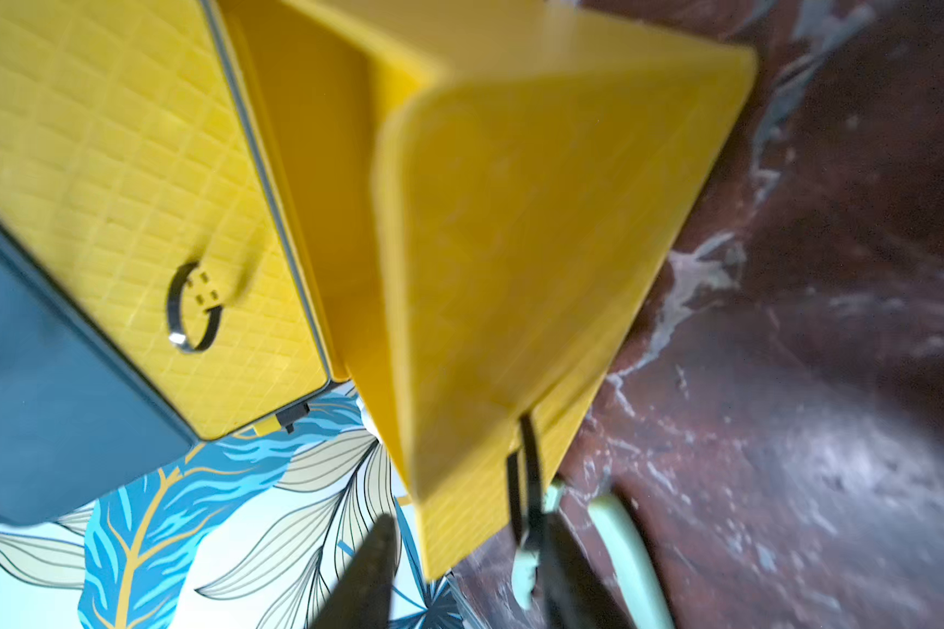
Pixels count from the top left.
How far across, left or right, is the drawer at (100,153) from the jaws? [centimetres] Close to 10.8 centimetres to the left.
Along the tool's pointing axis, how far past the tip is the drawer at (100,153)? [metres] Still 0.054 metres.
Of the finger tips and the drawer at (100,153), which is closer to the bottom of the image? The finger tips are closer to the bottom edge than the drawer at (100,153).
